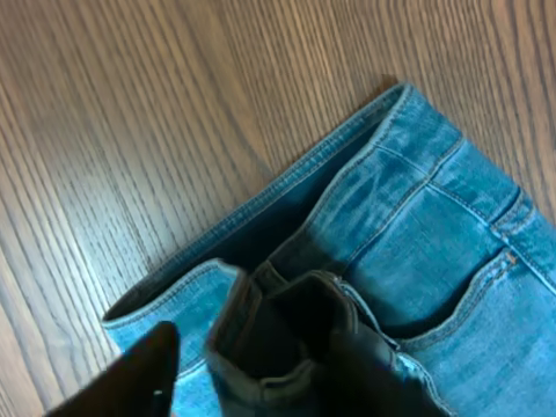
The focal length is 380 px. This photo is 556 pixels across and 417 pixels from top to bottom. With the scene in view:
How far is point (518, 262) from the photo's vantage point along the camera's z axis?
21.4 centimetres

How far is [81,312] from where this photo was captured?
228 mm

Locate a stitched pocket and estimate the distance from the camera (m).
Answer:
(463, 302), 0.213 m

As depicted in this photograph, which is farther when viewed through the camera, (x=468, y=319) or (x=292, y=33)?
(x=468, y=319)

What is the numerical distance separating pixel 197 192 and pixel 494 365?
196 mm

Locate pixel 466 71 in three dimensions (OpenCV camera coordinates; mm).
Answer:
(96, -70, 197)

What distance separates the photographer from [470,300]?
21.3 centimetres

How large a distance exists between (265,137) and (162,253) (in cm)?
9.1

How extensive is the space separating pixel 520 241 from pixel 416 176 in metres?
0.069

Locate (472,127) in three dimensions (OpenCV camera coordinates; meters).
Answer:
(0.101, -0.042, 0.202)

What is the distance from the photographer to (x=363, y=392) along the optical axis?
6.8 centimetres

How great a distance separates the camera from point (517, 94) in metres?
0.198

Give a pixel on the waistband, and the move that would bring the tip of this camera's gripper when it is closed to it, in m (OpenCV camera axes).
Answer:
(266,220), offset (0.000, -0.027, 0.113)

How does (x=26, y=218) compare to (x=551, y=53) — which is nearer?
(x=551, y=53)

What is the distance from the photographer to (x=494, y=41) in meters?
0.194

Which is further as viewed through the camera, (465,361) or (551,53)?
(465,361)

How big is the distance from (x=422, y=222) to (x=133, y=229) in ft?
0.533

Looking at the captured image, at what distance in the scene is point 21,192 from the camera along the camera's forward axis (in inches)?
8.42

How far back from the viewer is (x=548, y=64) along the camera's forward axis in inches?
7.69
